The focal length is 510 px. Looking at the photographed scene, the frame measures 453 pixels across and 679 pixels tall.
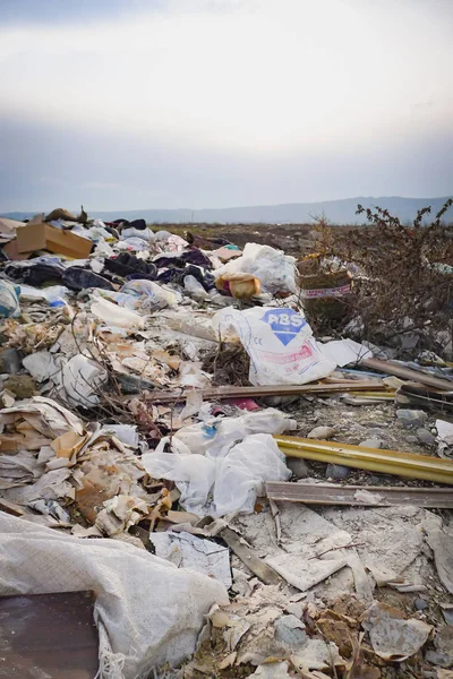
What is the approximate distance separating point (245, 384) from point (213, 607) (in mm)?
2269

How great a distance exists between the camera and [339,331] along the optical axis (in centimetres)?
496

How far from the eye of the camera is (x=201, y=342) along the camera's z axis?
4.78 meters

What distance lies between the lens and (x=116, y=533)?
2.25 meters

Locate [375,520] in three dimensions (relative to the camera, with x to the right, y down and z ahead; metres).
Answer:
(0.71, 0.86, 2.41)

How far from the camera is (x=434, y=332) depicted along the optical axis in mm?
4629

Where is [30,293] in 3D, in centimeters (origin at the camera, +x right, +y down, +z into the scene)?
(-219, -51, 568)

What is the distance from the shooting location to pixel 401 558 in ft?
7.06

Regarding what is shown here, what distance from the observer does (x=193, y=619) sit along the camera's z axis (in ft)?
5.48

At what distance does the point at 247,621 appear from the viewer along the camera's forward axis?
1.74m

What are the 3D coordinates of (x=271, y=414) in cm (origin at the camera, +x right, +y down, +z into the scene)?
(28, 46, 313)

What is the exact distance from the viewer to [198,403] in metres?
3.44

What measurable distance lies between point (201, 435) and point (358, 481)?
920 millimetres

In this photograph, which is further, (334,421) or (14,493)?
(334,421)

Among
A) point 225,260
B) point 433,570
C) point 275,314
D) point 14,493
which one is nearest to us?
point 433,570

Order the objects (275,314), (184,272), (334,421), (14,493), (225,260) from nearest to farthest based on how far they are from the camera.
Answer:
(14,493)
(334,421)
(275,314)
(184,272)
(225,260)

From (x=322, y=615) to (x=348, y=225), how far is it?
652 centimetres

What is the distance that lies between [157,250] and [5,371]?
5990mm

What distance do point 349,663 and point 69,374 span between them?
253 cm

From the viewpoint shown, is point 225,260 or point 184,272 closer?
point 184,272

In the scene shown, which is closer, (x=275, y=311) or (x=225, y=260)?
(x=275, y=311)

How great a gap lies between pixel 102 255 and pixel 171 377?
4885 millimetres

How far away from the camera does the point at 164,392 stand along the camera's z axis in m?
3.66
